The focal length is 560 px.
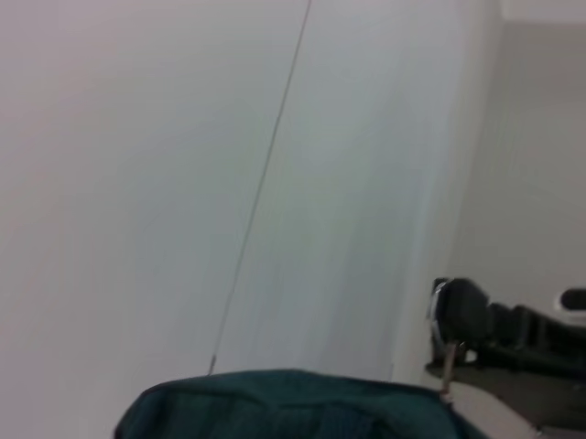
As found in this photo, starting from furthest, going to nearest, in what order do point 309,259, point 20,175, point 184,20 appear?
point 309,259 → point 184,20 → point 20,175

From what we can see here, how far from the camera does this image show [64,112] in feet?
1.338

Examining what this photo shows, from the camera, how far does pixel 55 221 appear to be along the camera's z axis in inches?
16.45

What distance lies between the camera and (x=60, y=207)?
41.9 cm

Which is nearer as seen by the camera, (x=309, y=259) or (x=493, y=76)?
(x=309, y=259)

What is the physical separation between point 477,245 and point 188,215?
1.115 m

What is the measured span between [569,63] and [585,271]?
0.539 meters

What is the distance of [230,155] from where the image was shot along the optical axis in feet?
1.901

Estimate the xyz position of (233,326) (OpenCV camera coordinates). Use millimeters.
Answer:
(-63, 123, 648)

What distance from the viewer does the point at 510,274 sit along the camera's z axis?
4.750ft

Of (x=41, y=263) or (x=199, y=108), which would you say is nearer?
(x=41, y=263)

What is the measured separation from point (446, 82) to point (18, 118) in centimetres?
93.6

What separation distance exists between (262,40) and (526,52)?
115.9 cm

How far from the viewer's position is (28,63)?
37.8 centimetres

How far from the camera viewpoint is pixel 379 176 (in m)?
0.937

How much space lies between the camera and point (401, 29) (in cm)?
89.6

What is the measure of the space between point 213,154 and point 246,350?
0.861 ft

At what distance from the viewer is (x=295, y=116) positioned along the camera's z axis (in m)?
0.673

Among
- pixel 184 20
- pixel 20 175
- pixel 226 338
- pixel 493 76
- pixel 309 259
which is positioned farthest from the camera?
pixel 493 76

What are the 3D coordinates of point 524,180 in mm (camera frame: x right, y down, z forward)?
(617, -107, 1463)

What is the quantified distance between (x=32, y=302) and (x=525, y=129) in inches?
53.91

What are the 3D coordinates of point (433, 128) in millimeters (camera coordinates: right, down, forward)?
(296, -189, 1131)

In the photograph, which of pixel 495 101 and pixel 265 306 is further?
pixel 495 101
